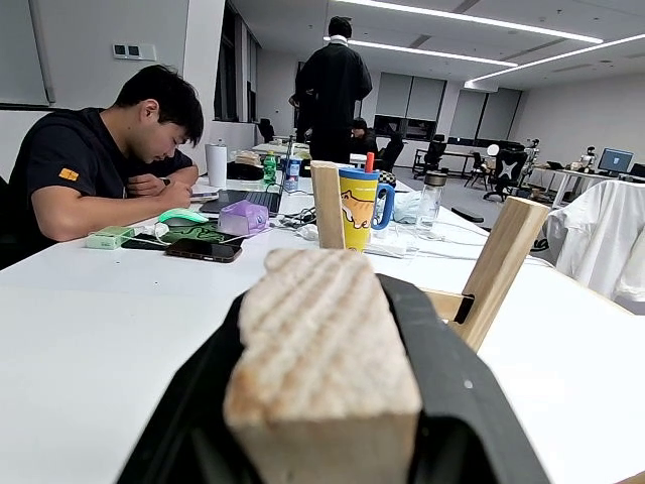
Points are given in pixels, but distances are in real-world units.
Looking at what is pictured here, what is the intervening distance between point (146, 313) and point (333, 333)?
1.548ft

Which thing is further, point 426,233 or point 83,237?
point 426,233

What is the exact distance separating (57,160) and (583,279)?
173.6cm

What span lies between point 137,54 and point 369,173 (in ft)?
7.116

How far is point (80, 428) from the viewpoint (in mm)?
280

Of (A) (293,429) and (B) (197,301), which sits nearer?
(A) (293,429)

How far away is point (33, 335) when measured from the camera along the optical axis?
38.2cm

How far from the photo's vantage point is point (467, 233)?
101.3 cm

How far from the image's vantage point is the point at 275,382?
5.6cm

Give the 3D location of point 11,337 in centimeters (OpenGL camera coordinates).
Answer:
(-39.4, -9.0, -37.3)

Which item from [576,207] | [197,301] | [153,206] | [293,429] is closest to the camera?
[293,429]

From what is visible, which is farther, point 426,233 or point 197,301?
point 426,233

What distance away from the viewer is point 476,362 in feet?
0.207

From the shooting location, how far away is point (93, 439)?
0.271 meters

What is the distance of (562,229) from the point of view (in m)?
1.248

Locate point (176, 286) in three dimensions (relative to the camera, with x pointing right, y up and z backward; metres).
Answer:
(-0.263, -0.039, -0.527)

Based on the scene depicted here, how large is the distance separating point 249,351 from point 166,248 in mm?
690

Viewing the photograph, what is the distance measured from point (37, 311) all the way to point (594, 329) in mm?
872

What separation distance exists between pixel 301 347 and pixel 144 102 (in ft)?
3.471

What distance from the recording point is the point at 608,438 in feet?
1.047

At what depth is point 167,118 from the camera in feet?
2.922

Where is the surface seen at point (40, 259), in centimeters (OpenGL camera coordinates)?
(-54.0, 0.9, -57.0)

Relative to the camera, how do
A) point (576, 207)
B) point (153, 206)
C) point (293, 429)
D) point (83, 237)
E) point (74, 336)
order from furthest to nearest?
point (576, 207)
point (153, 206)
point (83, 237)
point (74, 336)
point (293, 429)
